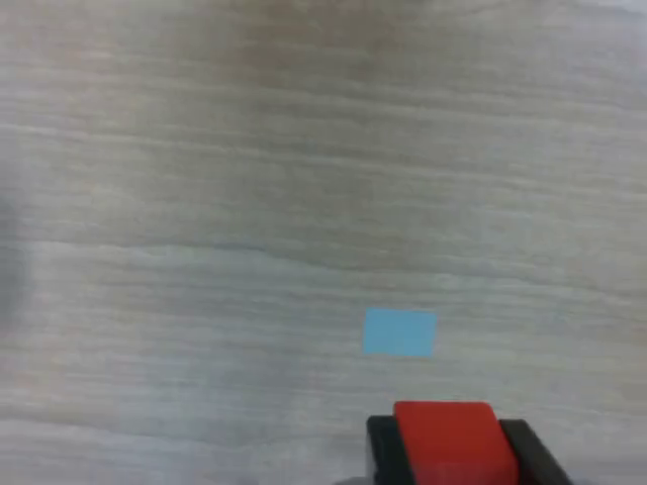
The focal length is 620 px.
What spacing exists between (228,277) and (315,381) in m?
0.06

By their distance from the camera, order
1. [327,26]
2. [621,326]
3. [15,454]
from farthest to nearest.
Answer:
[15,454], [621,326], [327,26]

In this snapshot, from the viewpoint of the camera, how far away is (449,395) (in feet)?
0.82

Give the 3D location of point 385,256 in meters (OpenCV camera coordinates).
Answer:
(0.024, 0.004, 0.233)

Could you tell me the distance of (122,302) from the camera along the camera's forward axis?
0.788ft

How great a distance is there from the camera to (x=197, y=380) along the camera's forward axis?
0.821 ft

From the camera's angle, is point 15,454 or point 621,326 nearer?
point 621,326

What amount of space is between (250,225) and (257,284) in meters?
0.02

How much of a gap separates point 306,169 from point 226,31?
0.05 m

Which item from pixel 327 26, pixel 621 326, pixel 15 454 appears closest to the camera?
pixel 327 26

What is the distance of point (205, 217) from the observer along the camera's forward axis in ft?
0.75

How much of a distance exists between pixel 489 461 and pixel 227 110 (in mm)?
143

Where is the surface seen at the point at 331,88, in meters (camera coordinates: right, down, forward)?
(0.003, -0.054, 0.214)

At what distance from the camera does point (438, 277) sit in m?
0.23

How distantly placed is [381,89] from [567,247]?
3.57 inches

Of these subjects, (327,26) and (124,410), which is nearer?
(327,26)

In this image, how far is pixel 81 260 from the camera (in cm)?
23.5

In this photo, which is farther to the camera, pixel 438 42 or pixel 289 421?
pixel 289 421

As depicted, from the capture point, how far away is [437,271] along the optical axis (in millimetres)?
234

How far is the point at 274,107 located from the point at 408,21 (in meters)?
0.05

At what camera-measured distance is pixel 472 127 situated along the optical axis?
21.7 centimetres

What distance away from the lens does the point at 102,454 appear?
10.30 inches

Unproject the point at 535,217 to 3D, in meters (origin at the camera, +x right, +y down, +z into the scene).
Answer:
(0.078, -0.010, 0.227)
